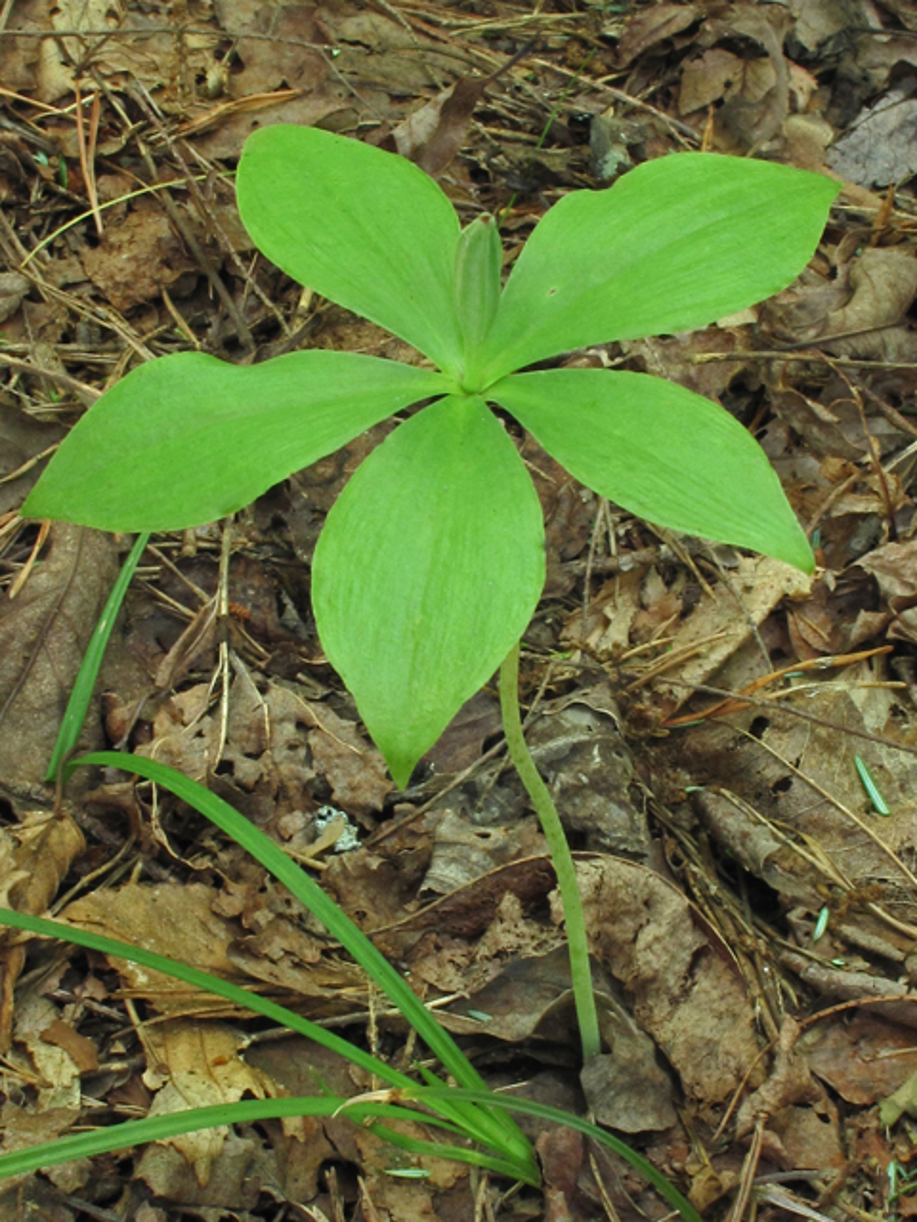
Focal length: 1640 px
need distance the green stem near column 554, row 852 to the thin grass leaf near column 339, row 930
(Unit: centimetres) 4.7 cm
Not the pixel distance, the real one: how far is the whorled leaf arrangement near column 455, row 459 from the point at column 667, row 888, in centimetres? 13.9 cm
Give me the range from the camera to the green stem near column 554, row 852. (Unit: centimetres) 34.1 cm
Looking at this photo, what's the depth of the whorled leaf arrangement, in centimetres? 30.1 cm
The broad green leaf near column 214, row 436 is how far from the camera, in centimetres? 30.1 cm
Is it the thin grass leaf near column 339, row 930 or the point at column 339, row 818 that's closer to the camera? The thin grass leaf near column 339, row 930
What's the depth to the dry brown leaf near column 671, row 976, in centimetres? 38.3 cm
